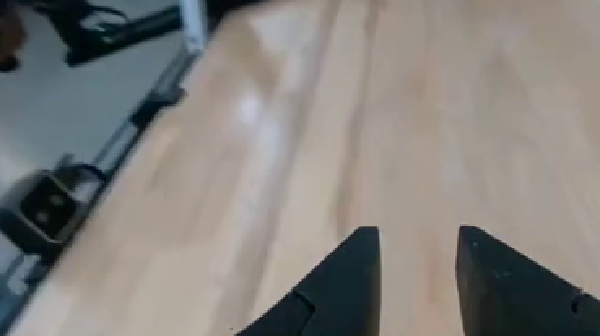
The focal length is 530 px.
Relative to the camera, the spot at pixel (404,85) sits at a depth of 404 mm.
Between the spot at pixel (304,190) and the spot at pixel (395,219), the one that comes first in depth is the spot at pixel (395,219).
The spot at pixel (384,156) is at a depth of 344 mm.
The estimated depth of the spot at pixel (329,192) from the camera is 341 mm.
